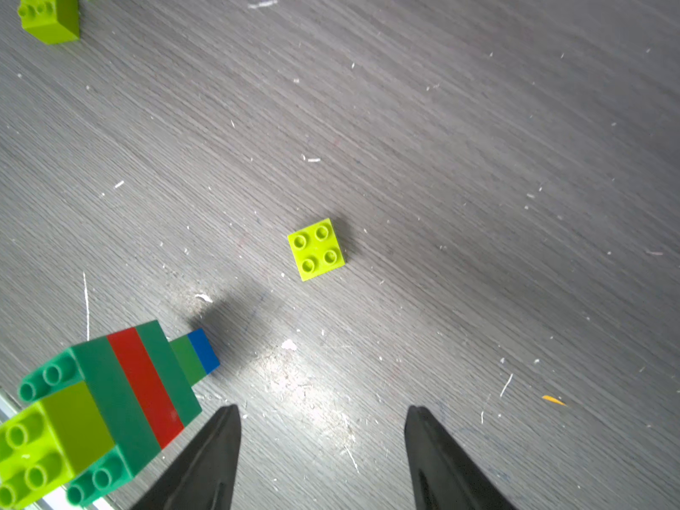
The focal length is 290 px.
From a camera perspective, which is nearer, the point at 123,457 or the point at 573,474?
the point at 123,457

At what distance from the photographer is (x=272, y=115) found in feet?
0.71

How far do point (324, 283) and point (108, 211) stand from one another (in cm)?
18.9

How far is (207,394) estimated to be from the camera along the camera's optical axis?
0.722ft

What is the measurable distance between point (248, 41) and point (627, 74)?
26.0 centimetres

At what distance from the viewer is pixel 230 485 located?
0.265 feet

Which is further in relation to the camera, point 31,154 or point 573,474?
point 31,154

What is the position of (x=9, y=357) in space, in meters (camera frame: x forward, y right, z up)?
(0.241, -0.294, -0.085)

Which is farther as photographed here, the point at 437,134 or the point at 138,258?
the point at 138,258

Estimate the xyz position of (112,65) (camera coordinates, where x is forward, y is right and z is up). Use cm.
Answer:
(23.1, -18.9, 14.7)

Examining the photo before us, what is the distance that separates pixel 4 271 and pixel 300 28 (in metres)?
0.32

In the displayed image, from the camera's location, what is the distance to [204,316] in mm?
221

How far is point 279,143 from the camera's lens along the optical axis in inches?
8.49

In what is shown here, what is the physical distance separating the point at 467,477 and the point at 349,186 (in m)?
0.17

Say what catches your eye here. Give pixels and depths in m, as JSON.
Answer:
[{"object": "toy brick tower", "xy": [111, 406], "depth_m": 0.128}, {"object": "small lime brick", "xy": [317, 249], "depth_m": 0.193}]

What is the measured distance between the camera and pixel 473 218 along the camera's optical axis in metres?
0.20

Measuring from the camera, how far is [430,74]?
0.20 meters

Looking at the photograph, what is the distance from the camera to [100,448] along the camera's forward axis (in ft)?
0.38
